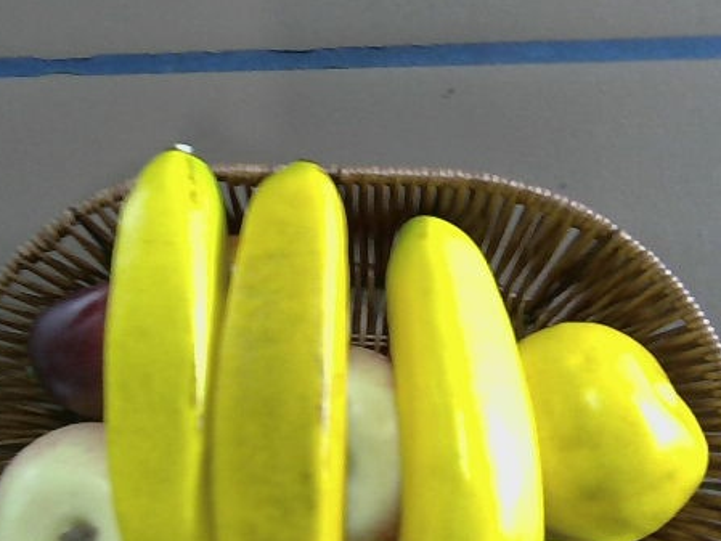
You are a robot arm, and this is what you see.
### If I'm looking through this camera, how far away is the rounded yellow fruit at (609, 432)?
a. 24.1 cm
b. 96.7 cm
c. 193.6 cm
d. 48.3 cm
a.

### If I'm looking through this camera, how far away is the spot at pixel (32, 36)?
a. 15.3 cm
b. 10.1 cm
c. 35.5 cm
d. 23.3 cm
c.

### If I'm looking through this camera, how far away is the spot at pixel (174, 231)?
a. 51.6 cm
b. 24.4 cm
b.

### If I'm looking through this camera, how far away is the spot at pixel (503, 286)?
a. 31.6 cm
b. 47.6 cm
a.

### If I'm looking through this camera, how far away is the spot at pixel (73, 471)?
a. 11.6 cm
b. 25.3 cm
b.

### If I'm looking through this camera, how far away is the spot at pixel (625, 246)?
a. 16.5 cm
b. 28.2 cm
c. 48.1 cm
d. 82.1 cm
b.

